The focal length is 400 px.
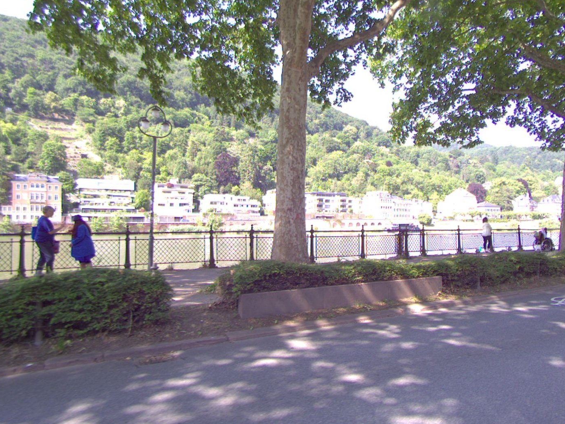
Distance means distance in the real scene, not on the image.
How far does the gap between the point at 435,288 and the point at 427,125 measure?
16.1 metres

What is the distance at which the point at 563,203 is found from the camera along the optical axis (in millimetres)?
15110

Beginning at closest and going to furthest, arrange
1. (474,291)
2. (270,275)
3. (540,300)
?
1. (270,275)
2. (540,300)
3. (474,291)

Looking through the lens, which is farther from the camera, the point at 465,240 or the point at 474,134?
the point at 474,134

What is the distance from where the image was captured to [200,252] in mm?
12539

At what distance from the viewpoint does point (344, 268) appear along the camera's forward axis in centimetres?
718

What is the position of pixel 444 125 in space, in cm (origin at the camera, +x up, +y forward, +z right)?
(461, 2221, 900)

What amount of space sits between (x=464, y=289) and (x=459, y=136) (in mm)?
17352

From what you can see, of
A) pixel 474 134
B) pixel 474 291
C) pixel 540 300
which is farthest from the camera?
pixel 474 134

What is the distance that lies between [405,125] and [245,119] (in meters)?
9.72

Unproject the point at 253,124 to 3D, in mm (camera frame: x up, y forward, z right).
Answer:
(3612, 17150, -1257)

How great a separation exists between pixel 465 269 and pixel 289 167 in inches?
172

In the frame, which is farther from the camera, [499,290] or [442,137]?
[442,137]

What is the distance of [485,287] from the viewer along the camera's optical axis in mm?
8734

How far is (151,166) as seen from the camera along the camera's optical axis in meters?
9.00

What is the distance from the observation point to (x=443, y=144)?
23301mm

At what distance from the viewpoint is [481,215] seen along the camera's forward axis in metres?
19.7

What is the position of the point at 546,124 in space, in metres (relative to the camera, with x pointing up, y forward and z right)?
(5.05, 24.17, 15.86)

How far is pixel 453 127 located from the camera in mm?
22559

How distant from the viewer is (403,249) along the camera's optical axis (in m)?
16.0

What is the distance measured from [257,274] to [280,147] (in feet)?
11.9

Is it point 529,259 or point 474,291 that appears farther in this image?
point 529,259

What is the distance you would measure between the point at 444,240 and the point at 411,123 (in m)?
6.95
